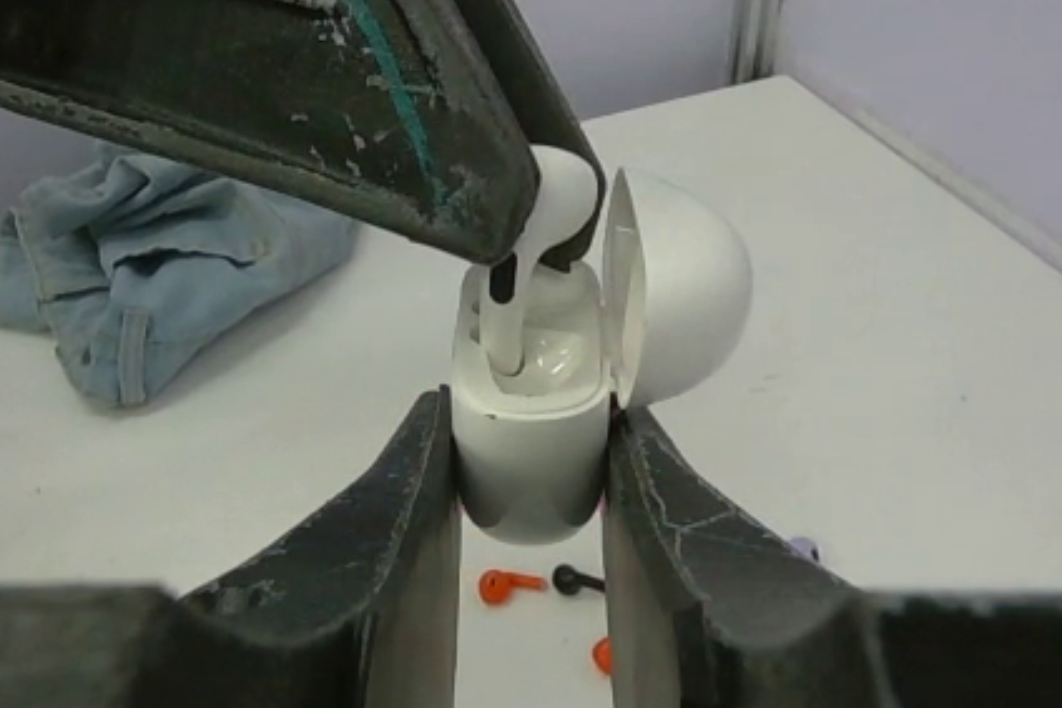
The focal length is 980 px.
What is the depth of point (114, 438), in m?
0.56
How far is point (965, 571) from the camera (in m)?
0.49
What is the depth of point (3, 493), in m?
0.53
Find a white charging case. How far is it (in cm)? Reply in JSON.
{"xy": [636, 335], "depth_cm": 11.8}
